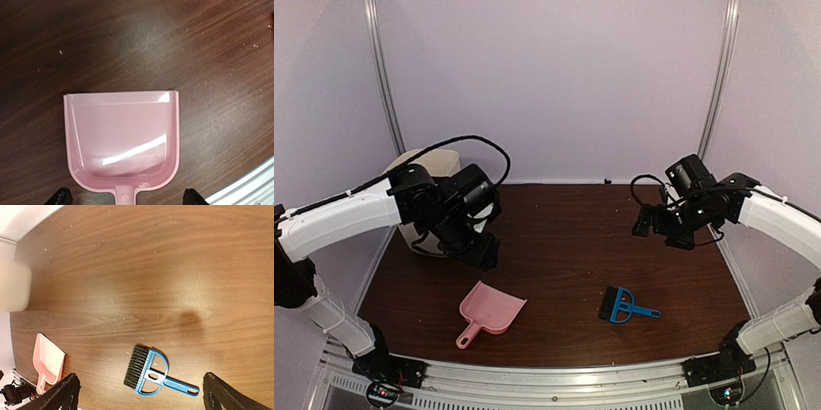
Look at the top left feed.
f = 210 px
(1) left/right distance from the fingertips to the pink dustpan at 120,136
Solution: left 0.9 cm
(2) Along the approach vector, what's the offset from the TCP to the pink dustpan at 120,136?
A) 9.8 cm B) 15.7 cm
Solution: B
